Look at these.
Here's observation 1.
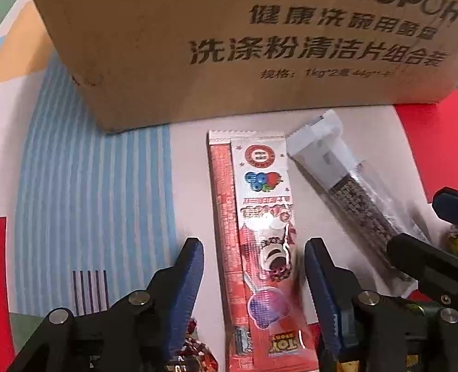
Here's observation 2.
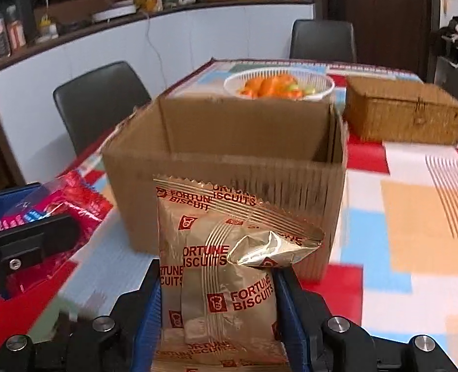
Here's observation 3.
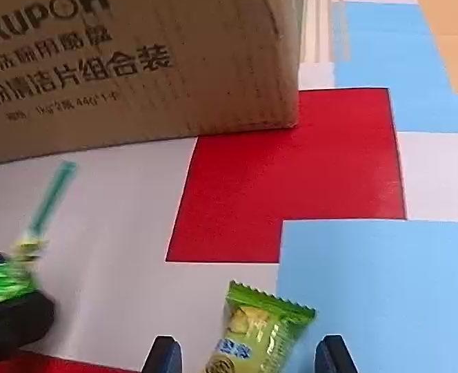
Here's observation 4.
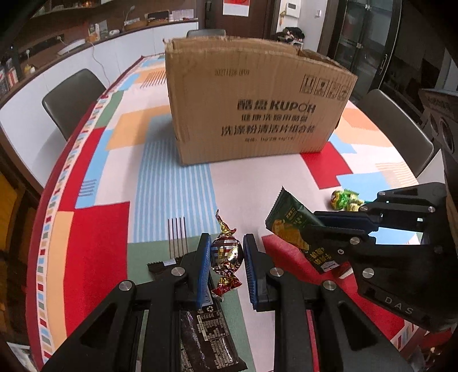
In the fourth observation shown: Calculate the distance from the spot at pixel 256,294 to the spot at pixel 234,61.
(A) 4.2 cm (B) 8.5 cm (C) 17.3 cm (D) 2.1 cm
C
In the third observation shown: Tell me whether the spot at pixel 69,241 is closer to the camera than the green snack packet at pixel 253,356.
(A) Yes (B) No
B
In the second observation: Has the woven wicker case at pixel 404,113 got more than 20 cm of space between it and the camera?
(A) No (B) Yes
B
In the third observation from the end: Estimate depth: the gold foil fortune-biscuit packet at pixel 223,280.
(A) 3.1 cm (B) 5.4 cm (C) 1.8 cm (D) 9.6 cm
D
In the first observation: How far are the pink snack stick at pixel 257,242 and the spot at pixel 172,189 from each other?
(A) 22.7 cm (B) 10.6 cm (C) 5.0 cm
C
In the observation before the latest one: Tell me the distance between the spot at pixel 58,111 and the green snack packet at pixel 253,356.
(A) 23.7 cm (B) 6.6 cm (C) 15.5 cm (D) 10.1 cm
C
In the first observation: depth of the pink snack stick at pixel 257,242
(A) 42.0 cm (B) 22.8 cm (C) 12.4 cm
C
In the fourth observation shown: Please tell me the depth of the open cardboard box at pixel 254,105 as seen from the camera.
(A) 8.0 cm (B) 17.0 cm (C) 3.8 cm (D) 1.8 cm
B
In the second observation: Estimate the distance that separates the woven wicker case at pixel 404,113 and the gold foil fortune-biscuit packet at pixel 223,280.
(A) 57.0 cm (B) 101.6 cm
A
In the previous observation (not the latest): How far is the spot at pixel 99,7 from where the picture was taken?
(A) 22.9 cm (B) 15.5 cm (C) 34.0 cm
B
